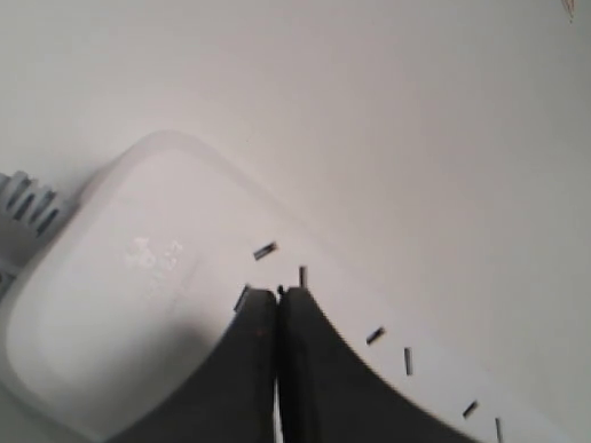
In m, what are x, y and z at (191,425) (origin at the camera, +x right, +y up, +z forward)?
(-0.012, -0.024, 0.067)

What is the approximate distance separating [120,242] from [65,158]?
3.8 cm

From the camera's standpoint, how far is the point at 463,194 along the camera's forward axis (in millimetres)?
243

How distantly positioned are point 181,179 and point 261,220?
2.5cm

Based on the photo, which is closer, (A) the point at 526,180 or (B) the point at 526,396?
(B) the point at 526,396

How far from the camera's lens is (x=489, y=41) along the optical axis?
11.14 inches

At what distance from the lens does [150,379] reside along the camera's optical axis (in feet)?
0.399

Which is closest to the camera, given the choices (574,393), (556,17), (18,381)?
(18,381)

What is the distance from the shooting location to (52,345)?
0.113m

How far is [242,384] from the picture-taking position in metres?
0.079

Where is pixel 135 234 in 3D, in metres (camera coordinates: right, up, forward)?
(-0.037, -0.003, 0.128)

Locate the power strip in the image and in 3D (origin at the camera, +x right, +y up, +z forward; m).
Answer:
[115, 309], at (-0.039, -0.019, 0.121)

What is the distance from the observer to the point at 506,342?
236 mm

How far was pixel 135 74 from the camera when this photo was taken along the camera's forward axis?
0.166 meters

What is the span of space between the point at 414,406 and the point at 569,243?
0.238 m

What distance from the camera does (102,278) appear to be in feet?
0.398

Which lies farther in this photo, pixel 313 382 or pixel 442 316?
pixel 442 316

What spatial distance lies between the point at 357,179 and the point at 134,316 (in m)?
0.111
